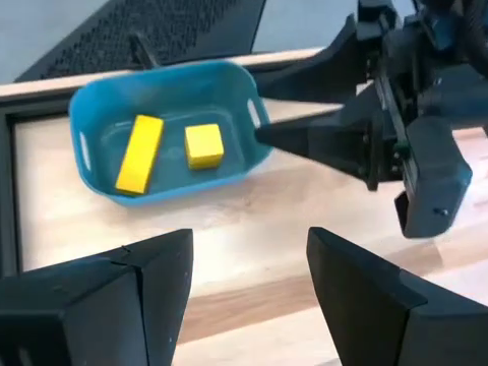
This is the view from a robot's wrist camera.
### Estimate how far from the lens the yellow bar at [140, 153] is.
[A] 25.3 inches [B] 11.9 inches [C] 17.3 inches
[B] 11.9 inches

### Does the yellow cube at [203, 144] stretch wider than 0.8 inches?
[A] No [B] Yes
[B] Yes

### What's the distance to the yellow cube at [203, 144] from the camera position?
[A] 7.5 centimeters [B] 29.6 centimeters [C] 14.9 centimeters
[B] 29.6 centimeters

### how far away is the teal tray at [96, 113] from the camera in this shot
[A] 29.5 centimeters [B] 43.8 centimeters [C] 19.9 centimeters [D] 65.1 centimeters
[A] 29.5 centimeters

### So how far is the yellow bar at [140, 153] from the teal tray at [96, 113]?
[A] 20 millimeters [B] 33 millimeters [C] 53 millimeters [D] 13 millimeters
[C] 53 millimeters

